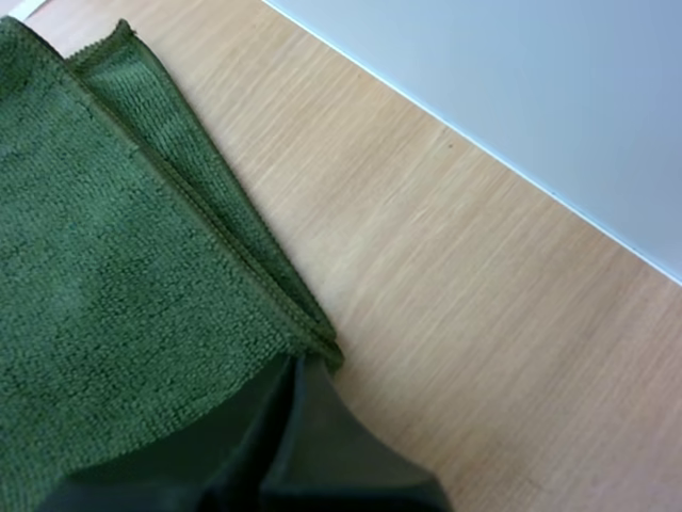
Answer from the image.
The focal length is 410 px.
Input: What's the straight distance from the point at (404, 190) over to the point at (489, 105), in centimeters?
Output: Roughly 4.7 centimeters.
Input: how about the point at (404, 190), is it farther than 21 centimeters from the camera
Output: Nope
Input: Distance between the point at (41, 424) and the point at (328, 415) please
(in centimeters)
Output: Close to 11.0 centimeters.
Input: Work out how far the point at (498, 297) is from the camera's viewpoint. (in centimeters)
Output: Its depth is about 13.5 centimeters.
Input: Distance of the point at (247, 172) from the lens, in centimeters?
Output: 16.1 centimeters or so.
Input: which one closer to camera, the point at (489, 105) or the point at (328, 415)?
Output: The point at (328, 415), by the look of it.
